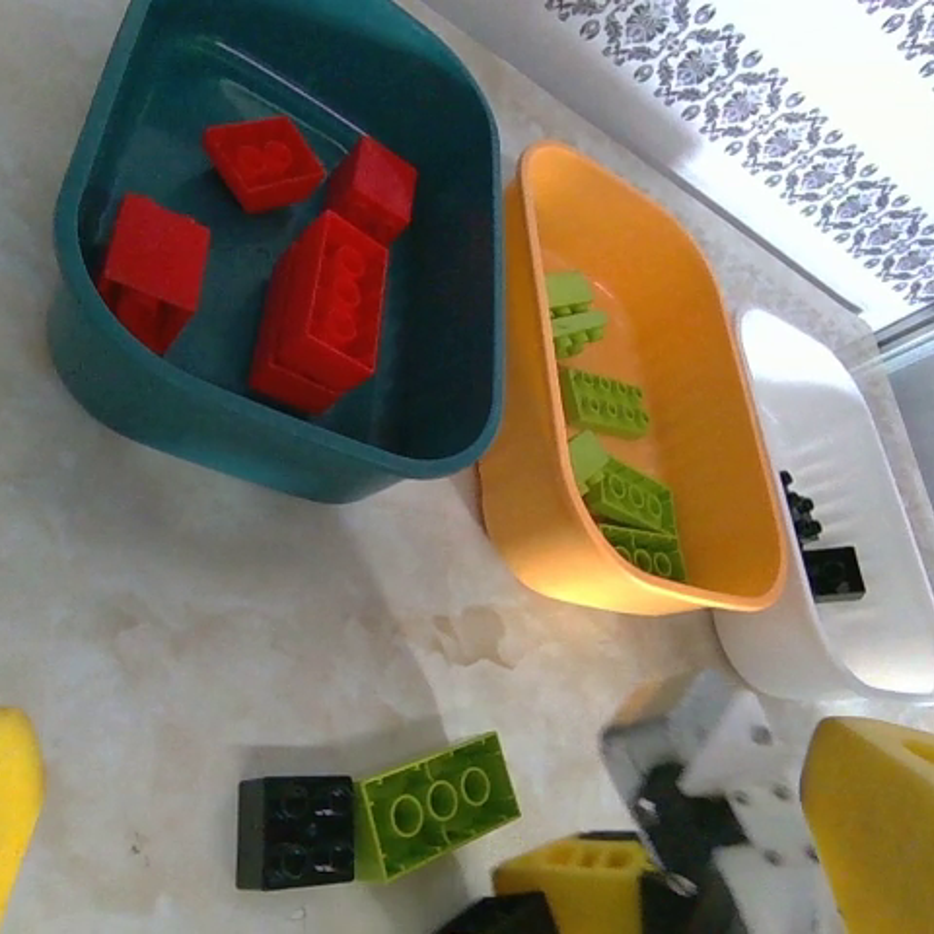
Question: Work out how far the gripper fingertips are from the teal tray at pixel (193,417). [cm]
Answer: Roughly 16.4 cm.

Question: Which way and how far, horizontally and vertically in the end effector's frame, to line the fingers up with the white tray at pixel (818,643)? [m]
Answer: The sideways and vertical offset from the gripper's axis to the white tray at pixel (818,643) is 0.197 m right and 0.168 m down.

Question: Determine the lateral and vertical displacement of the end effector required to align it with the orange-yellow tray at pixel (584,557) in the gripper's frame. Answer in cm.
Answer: In the gripper frame, pointing the fingers straight at the orange-yellow tray at pixel (584,557) calls for a shift of 6.6 cm right and 9.3 cm down.

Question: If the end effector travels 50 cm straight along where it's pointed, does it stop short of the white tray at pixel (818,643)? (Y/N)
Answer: N

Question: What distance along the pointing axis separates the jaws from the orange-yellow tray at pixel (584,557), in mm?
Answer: I'd say 193 mm.

